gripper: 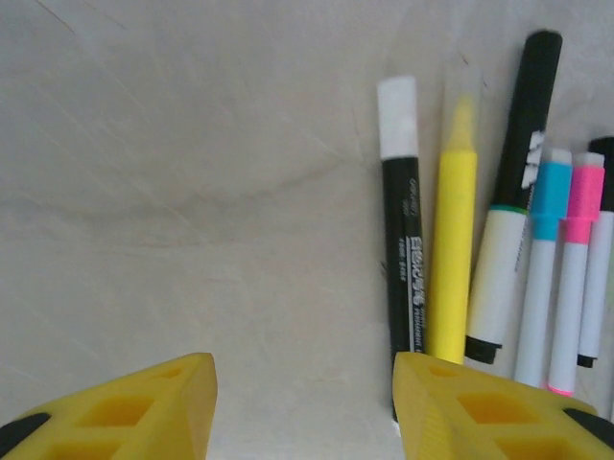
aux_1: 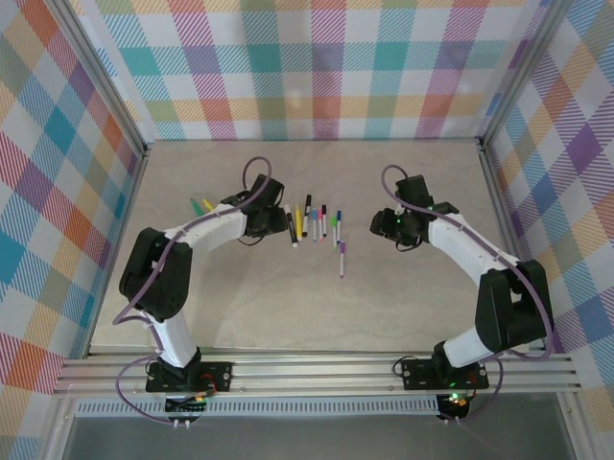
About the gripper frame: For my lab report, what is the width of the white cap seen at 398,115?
1.6cm
